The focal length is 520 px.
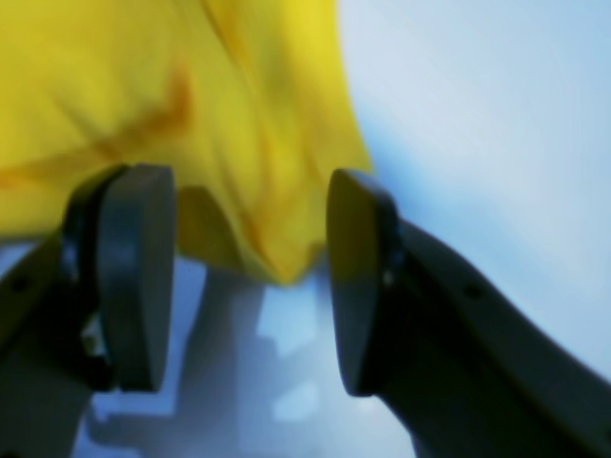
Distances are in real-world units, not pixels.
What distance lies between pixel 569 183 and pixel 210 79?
13.3cm

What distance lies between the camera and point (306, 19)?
17.0cm

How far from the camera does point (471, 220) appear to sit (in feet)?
0.653

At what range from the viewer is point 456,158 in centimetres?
19.7

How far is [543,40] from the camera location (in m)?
0.194

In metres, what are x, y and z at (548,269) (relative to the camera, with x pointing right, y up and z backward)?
(0.088, -0.015, -0.202)

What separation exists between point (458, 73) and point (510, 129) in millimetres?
28

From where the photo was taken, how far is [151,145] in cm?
17.0

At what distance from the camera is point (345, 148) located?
17.8cm

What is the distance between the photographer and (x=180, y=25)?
6.66 inches

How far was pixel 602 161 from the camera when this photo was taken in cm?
19.9

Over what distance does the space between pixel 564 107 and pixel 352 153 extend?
7.9 centimetres

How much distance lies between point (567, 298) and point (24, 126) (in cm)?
20.3

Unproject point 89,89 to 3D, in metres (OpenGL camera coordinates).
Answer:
(-0.072, 0.046, -0.165)

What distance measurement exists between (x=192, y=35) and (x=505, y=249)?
135 mm

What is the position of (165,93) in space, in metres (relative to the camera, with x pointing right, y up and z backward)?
(-0.047, 0.045, -0.169)

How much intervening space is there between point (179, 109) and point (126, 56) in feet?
0.081

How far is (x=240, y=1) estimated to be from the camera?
16.7 centimetres
